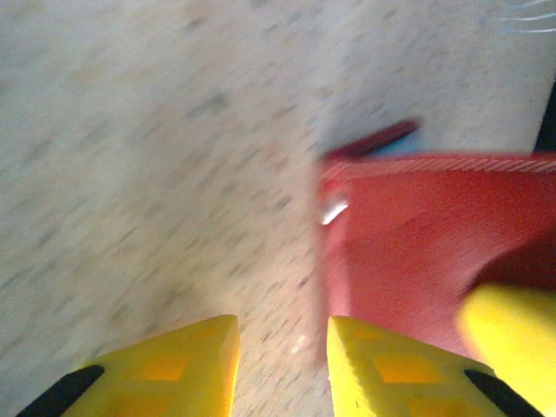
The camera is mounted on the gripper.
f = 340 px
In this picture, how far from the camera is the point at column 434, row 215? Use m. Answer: 0.118m.
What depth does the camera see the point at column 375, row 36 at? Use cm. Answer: 11.7cm.
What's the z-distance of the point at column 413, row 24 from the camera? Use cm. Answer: 13.4cm.
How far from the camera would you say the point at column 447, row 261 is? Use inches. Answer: 4.8in.
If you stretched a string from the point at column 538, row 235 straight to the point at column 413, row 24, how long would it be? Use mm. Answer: 92mm.
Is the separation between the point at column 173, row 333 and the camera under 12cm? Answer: Yes.
